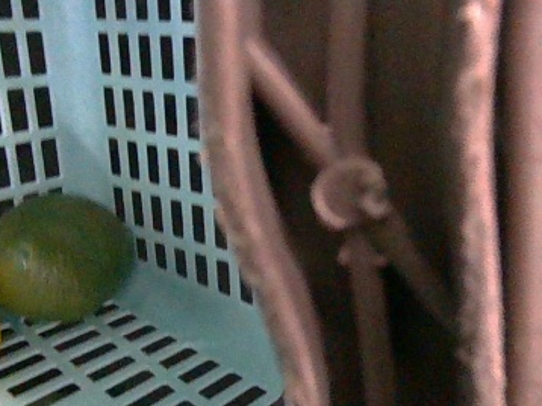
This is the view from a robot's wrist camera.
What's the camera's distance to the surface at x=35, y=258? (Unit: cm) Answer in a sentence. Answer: From where the picture was taken, the surface at x=35, y=258 is about 29.3 centimeters away.
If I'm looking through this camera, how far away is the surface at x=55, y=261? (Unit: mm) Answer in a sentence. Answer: The camera sees the surface at x=55, y=261 at a depth of 296 millimeters.
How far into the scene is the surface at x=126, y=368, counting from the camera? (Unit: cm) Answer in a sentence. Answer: In this image, the depth of the surface at x=126, y=368 is roughly 28.5 centimeters.
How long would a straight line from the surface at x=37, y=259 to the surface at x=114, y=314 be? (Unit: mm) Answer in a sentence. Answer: In the real scene, the surface at x=37, y=259 and the surface at x=114, y=314 are separated by 50 millimeters, point to point.
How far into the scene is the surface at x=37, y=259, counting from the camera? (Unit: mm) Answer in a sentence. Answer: Seen from the camera, the surface at x=37, y=259 lies at a depth of 293 millimeters.
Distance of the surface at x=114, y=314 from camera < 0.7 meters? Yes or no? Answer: Yes
